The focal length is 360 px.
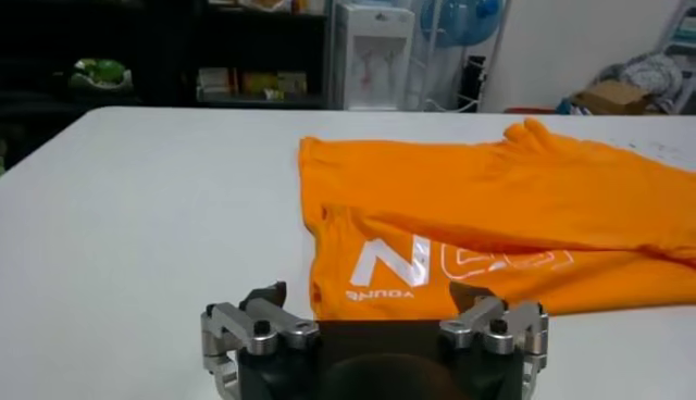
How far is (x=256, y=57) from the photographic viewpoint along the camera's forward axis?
1727mm

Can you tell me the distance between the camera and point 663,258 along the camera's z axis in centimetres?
32.4

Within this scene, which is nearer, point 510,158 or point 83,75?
point 510,158

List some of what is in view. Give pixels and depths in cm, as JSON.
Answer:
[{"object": "T-shirt", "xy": [489, 208], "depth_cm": 37.9}]

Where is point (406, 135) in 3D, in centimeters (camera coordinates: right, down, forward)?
(8.3, -10.3, 54.4)

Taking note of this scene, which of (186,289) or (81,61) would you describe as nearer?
(186,289)

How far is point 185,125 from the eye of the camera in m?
0.515

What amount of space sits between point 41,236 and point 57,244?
0.065 ft

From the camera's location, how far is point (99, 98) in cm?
149.8

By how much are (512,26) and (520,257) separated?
2.127 meters

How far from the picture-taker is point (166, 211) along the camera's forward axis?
1.113 ft

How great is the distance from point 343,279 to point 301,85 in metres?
1.676

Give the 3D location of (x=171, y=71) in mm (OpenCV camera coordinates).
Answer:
(-559, -409, 1100)

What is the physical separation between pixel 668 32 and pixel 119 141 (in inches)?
116.97

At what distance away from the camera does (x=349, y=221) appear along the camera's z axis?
1.117 ft

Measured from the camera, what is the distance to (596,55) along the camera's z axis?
2189 mm

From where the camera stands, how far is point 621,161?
20.00 inches

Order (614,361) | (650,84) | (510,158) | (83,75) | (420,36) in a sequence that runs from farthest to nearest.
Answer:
(650,84) → (420,36) → (83,75) → (510,158) → (614,361)
